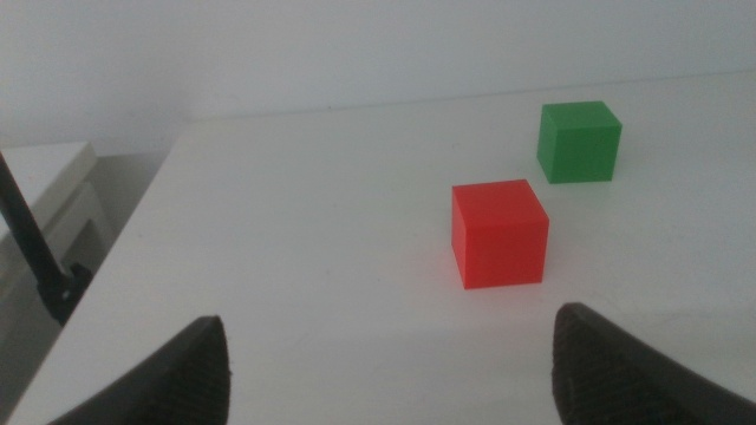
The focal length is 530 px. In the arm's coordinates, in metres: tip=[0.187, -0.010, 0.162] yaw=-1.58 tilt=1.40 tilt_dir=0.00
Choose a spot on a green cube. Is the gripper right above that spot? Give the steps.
Green cube: at (580, 141)
Spot straight below the gripper: below the image
Offset right in the image ≈ 0.151 m
Offset up in the image ≈ 0.305 m
Image right, in the arm's axes = (cos(yaw), sin(yaw)) = (cos(-1.58), sin(-1.58)) = (-0.009, -1.000)
Image up, in the arm's axes = (-sin(yaw), cos(yaw)) = (1.000, -0.009)
Move = offset right × image right + offset up × image up = 0.151 × (-0.009, -1.000) + 0.305 × (1.000, -0.009) = (0.304, -0.154) m
New position = tip + move = (0.187, -0.010) + (0.304, -0.154) = (0.491, -0.164) m
Length of the move = √(0.304² + (-0.154)²) = 0.341 m
Lined up (within 0.02 m)? 0.341 ≥ 0.02, so no
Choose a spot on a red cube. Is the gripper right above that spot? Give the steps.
Red cube: at (500, 231)
Spot straight below the gripper: below the image
Offset right in the image ≈ 0.061 m
Offset up in the image ≈ 0.177 m
Image right, in the arm's axes = (cos(yaw), sin(yaw)) = (cos(-1.58), sin(-1.58)) = (-0.009, -1.000)
Image up, in the arm's axes = (-sin(yaw), cos(yaw)) = (1.000, -0.009)
Move = offset right × image right + offset up × image up = 0.061 × (-0.009, -1.000) + 0.177 × (1.000, -0.009) = (0.176, -0.063) m
New position = tip + move = (0.187, -0.010) + (0.176, -0.063) = (0.363, -0.073) m
Length of the move = √(0.176² + (-0.063)²) = 0.187 m
Lined up (within 0.02 m)? 0.187 ≥ 0.02, so no
